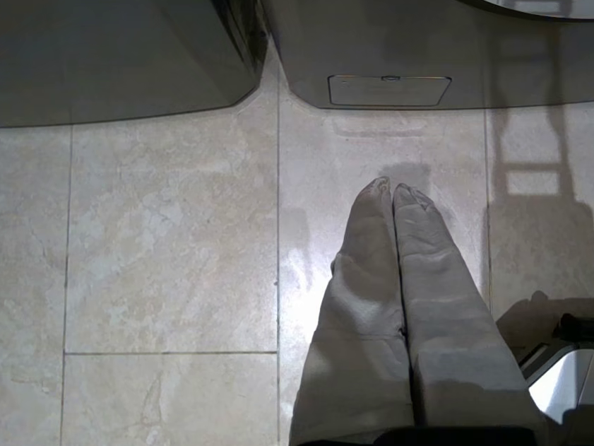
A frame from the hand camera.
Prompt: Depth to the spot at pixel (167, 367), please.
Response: It's 75.3 centimeters away.

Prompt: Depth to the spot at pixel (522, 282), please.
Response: It's 69.5 centimeters away.

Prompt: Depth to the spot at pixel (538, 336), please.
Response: It's 68.5 centimeters away.

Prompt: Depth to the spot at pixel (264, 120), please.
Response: It's 76.9 centimeters away.

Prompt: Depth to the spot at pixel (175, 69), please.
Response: It's 61.1 centimeters away.

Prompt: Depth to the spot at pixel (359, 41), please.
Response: It's 51.2 centimeters away.

